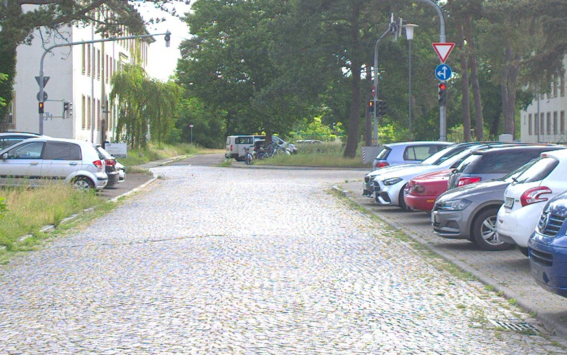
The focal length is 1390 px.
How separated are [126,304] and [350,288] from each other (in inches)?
100

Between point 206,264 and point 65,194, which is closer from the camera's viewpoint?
point 206,264

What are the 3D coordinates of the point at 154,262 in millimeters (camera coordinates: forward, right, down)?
(16773, -1559, 1021)

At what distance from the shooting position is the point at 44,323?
38.2 ft

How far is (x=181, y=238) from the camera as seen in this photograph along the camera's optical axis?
21.0 m

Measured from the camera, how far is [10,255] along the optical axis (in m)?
18.5

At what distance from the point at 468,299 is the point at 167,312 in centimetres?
336

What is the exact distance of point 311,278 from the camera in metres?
15.1

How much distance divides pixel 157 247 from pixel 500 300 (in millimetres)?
6251

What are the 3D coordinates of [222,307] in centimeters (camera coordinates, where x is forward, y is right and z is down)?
(1255, -55, 116)

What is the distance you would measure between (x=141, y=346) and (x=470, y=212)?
10.4 meters

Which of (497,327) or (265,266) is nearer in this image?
(497,327)

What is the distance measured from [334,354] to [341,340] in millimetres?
834

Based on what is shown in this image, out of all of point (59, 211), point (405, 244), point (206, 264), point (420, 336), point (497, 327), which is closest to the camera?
point (420, 336)

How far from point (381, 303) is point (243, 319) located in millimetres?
1844

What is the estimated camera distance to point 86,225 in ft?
80.7

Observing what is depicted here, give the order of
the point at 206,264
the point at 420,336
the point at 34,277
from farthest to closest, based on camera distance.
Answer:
the point at 206,264, the point at 34,277, the point at 420,336

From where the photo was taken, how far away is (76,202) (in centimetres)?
2791

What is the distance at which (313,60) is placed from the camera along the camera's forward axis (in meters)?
78.1

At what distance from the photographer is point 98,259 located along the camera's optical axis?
688 inches

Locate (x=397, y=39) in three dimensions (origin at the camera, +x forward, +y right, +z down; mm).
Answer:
(75300, 6147, -7415)

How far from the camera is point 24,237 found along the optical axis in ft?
66.1

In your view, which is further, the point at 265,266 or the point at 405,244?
the point at 405,244
